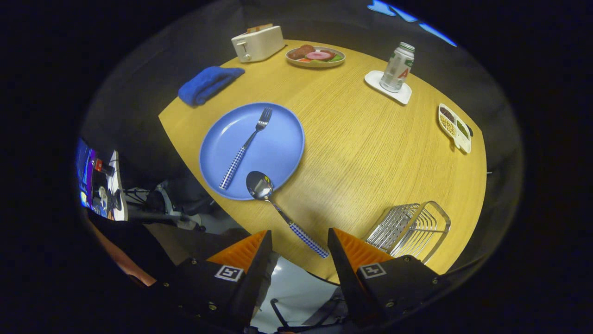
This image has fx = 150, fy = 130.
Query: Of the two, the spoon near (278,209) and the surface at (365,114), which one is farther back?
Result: The surface at (365,114) is the more distant one.
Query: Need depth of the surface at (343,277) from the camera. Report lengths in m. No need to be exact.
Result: 0.08 meters or so.
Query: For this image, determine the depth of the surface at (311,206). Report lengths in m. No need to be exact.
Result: Roughly 0.23 meters.
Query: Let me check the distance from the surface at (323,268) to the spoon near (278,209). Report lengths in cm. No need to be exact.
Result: roughly 14 centimeters
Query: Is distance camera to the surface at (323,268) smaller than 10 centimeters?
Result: No
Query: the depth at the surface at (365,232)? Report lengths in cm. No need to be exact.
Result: It's roughly 21 centimeters from the lens.
